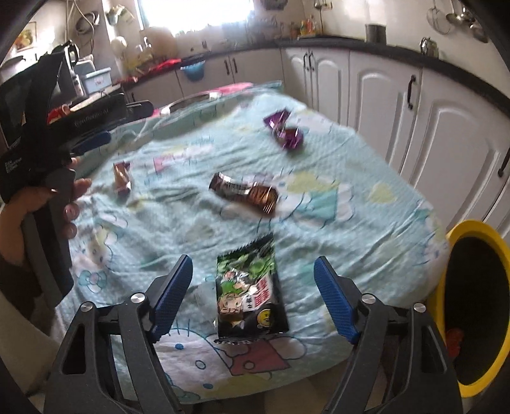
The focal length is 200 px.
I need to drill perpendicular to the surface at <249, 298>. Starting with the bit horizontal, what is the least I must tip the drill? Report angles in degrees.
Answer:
78
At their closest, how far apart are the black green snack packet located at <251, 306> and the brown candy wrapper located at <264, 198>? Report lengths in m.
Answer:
0.035
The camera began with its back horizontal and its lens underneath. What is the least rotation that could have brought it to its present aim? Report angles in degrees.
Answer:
43
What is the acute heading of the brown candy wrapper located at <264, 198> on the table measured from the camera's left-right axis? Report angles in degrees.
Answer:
27
